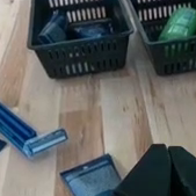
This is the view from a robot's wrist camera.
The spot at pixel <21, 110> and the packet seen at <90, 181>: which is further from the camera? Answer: Probably the spot at pixel <21, 110>.
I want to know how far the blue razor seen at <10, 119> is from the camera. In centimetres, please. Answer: I'd say 37.5 centimetres.
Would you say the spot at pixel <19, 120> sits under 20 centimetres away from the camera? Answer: no
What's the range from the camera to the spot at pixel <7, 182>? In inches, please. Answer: It's 12.8 inches away.
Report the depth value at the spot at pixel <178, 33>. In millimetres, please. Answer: Its depth is about 437 millimetres.
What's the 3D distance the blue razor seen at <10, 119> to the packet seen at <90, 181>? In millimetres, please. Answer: approx 121 millimetres
